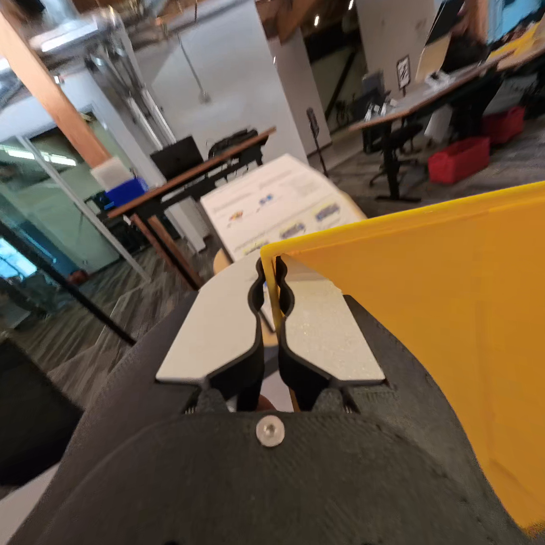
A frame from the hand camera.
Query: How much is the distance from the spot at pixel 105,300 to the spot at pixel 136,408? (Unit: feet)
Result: Approx. 16.9 feet.
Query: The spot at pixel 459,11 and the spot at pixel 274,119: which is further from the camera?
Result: The spot at pixel 274,119.
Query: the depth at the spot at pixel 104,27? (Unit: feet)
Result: Approx. 6.6 feet.
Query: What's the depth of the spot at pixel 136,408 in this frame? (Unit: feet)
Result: Approx. 0.2 feet.
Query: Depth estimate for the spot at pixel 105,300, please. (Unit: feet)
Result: Approx. 13.7 feet.
